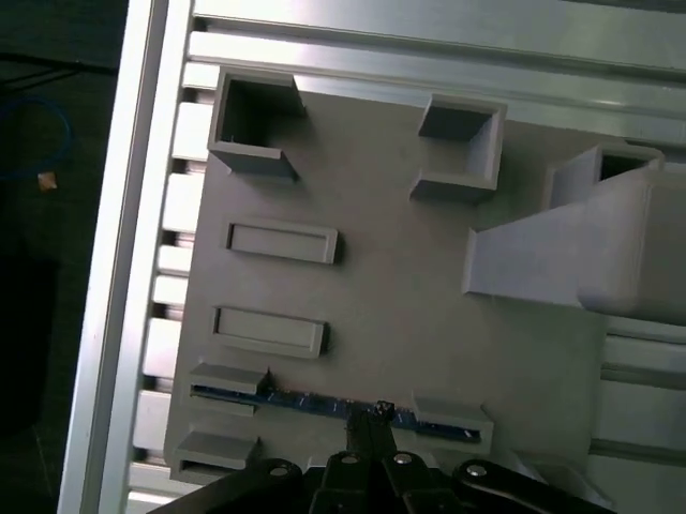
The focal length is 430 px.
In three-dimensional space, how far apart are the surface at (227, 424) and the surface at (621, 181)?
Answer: 20.5 cm.
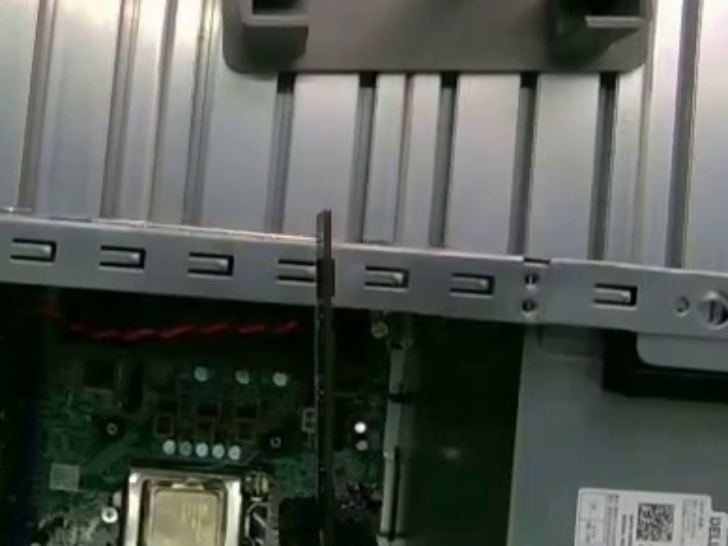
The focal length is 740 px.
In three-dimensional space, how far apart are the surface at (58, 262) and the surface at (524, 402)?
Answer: 12.9 cm.
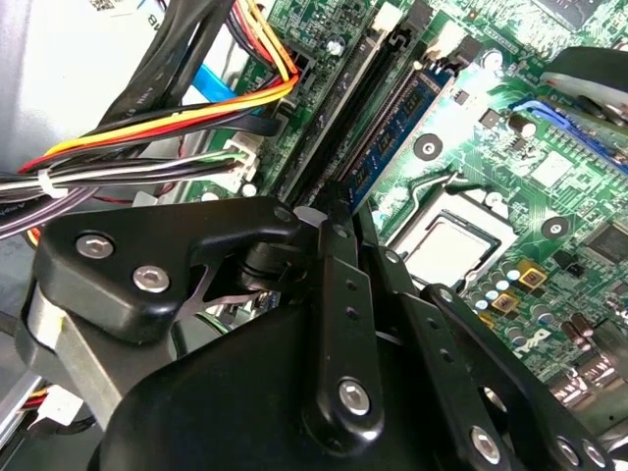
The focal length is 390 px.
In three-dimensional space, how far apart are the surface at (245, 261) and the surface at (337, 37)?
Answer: 9.0 cm.
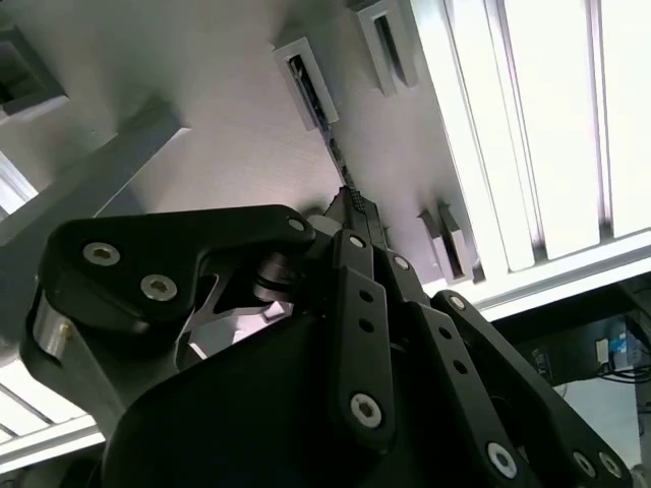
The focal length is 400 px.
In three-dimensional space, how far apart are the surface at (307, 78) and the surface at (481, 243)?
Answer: 14.6 cm.
